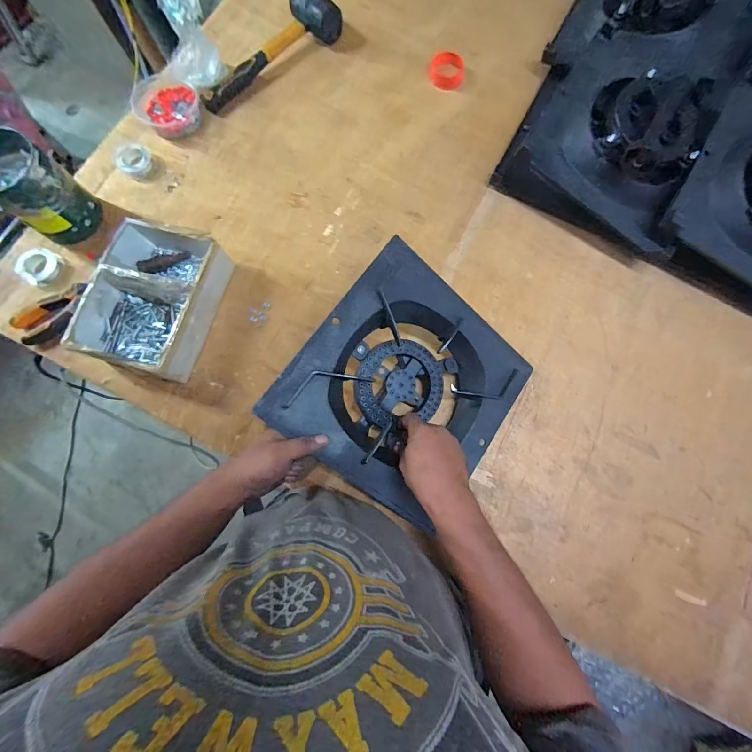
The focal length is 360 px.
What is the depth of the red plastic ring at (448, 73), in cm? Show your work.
Edges: (446, 50), (446, 91)
True size: about 8.3 cm
Apparent size = 91 - 50 = 41 px
Depth = focal length * true size / apparent size = 360 * 8.3 / 41 = 72.9 cm
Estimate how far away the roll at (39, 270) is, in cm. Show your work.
Edges: (13, 268), (65, 268)
True size: about 8.6 cm
Apparent size = 65 - 13 = 52 px
Depth = focal length * true size / apparent size = 360 * 8.6 / 52 = 59.5 cm
